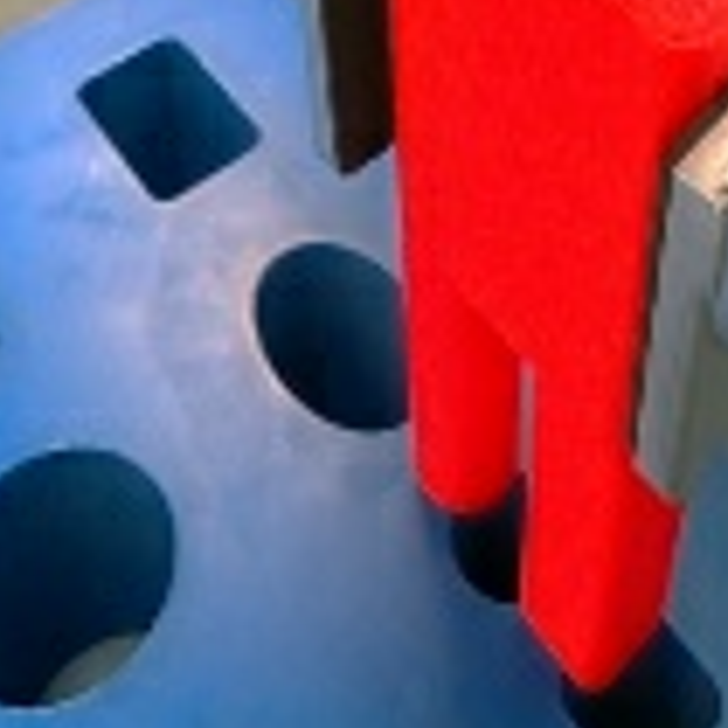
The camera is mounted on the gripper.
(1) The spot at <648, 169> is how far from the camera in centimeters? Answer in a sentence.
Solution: Relative to the camera, the spot at <648, 169> sits at a depth of 11.2cm.
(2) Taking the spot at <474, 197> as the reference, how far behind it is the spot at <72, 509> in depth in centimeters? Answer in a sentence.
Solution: Subtracting the depth of the spot at <474, 197> from that of the spot at <72, 509> gives 8.1cm.
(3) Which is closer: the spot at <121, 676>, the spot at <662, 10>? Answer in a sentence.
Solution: Comparing how far the spot at <121, 676> and the spot at <662, 10> are from the camera, the nearer is the spot at <662, 10>.
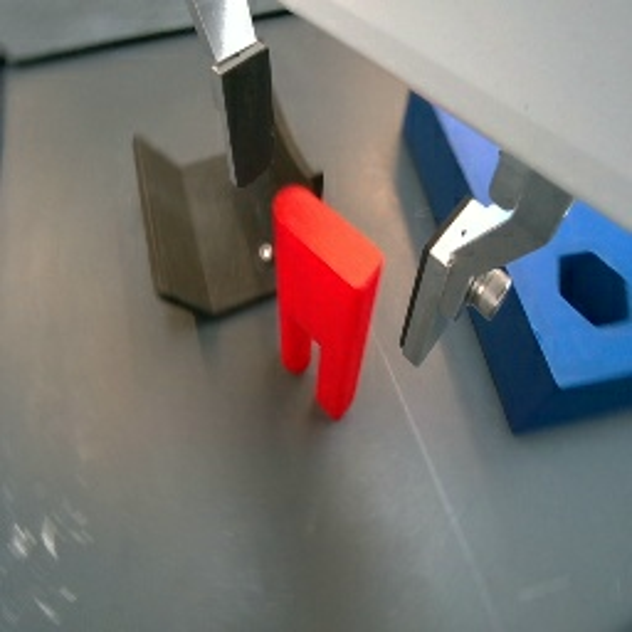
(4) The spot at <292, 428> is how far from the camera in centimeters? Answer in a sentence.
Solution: Relative to the camera, the spot at <292, 428> sits at a depth of 23.4cm.
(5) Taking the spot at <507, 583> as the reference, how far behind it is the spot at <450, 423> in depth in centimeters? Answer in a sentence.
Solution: Subtracting the depth of the spot at <507, 583> from that of the spot at <450, 423> gives 3.7cm.
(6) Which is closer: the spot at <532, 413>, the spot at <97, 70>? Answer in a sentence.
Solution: Comparing how far the spot at <532, 413> and the spot at <97, 70> are from the camera, the nearer is the spot at <532, 413>.
